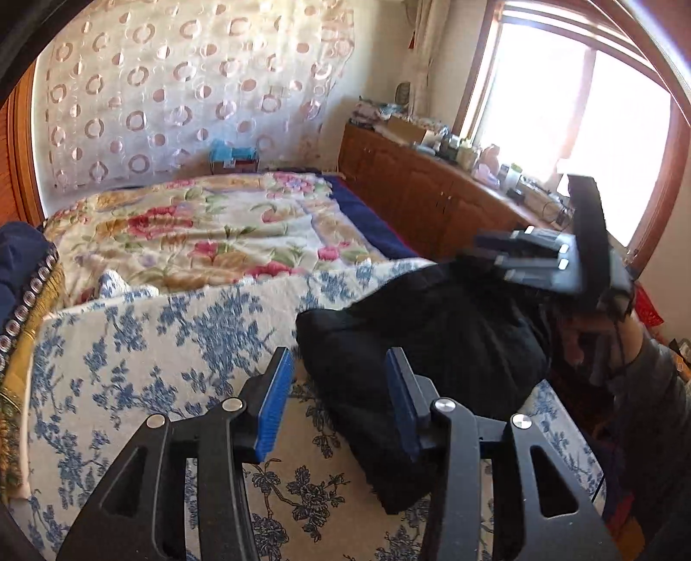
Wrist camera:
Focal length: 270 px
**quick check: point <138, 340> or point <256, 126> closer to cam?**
point <138, 340>

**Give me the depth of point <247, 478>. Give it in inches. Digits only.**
5.5

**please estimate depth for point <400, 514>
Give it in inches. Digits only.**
5.4

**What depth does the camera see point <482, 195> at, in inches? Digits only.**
44.5

